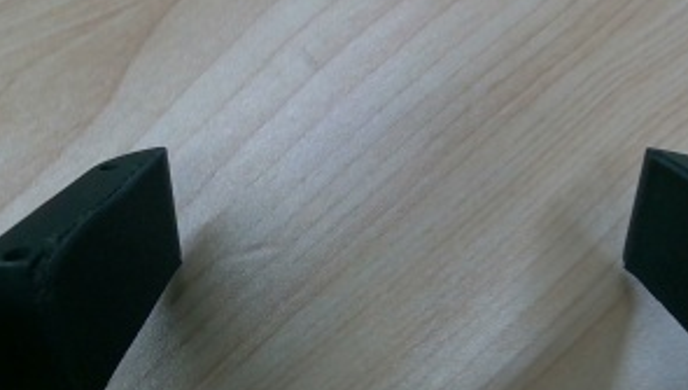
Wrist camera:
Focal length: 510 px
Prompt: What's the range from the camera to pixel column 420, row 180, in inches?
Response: 4.2

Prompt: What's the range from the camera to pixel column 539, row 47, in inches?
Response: 4.7

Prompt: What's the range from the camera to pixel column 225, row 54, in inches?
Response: 4.7

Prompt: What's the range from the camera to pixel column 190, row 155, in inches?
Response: 4.4

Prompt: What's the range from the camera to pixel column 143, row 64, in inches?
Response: 4.7

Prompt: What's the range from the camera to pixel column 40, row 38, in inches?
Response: 4.8

